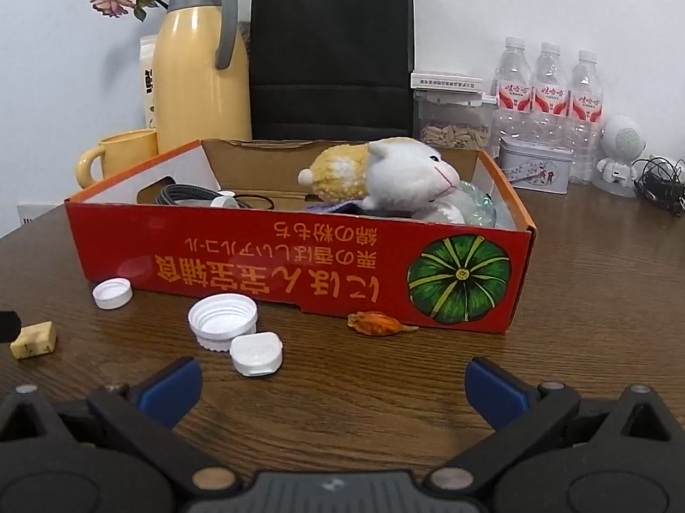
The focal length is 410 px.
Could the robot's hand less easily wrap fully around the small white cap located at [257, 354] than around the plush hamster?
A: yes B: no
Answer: B
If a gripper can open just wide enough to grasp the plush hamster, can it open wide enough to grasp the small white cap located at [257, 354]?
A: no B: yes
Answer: B
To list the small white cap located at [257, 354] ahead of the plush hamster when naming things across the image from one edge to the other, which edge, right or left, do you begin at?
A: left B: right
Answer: A
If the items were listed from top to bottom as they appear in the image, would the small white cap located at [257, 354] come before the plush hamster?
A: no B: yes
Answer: A
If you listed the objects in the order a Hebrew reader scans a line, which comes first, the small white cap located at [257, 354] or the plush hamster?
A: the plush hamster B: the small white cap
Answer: A
